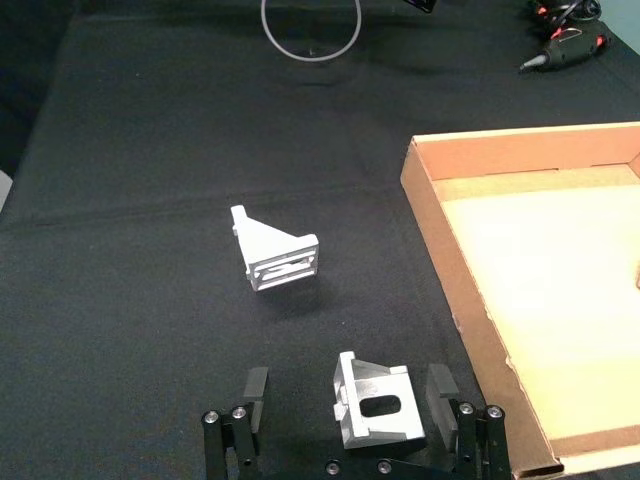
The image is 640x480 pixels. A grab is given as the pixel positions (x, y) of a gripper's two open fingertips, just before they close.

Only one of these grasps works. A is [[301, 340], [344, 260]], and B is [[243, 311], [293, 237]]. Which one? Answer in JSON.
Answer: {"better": "B", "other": "slips"}

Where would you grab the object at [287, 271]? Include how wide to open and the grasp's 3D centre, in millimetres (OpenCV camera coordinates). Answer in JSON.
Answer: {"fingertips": [[219, 238], [321, 283]], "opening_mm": 69, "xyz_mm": [-30, 12, 236]}

